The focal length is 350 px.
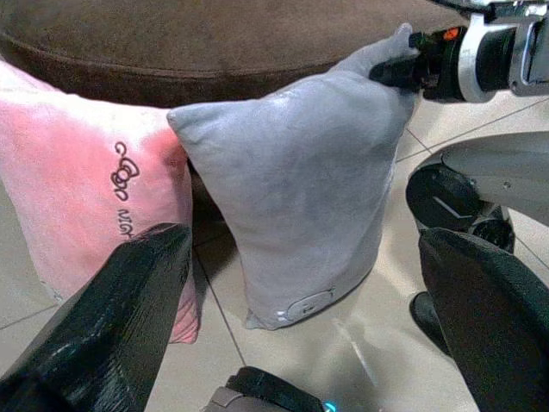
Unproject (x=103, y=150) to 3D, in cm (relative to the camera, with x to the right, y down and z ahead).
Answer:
(-16.4, -5.3, 33.9)

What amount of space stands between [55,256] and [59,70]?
0.721 feet

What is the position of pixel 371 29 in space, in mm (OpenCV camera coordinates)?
(110, -201, 399)

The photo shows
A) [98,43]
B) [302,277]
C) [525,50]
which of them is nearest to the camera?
[525,50]

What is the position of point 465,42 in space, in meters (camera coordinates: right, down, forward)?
(0.158, -0.135, 0.286)

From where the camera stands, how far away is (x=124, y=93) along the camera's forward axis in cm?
39.9

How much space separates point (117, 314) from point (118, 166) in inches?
12.20

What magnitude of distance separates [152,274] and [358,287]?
2.030ft

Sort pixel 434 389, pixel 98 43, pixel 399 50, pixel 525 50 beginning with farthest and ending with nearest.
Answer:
pixel 434 389 > pixel 98 43 > pixel 399 50 > pixel 525 50

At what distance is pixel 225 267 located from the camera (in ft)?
2.132

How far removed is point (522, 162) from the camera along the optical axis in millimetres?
309

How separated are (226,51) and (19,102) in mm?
213

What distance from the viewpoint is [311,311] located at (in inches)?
22.40

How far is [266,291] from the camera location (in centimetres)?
50.1

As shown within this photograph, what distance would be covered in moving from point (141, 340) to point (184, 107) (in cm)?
25.6

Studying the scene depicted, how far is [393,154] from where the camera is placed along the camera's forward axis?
0.381 m

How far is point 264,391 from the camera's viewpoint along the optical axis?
0.788 feet

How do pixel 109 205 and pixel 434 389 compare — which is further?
pixel 434 389

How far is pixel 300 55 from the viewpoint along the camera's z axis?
385 mm

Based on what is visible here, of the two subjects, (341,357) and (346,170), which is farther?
(341,357)

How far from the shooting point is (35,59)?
410 mm

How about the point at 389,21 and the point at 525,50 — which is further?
the point at 389,21

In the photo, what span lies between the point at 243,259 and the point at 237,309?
0.175m
